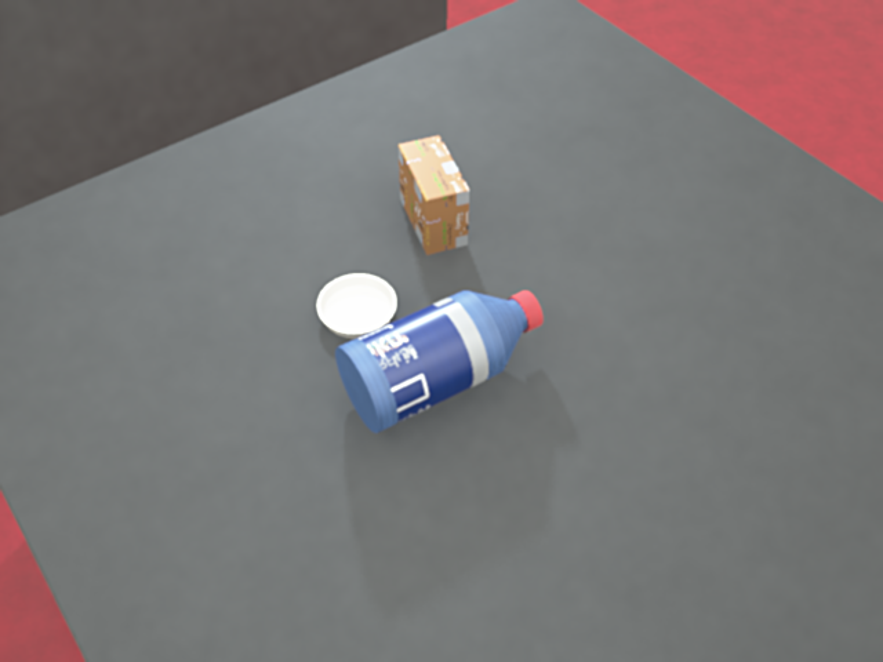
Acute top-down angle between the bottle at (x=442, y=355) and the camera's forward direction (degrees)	59
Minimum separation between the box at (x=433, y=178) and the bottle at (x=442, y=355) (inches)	3
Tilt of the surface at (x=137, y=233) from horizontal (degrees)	0
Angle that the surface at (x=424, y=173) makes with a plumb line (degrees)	90
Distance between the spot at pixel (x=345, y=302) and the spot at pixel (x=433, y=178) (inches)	5
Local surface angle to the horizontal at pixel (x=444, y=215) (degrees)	90
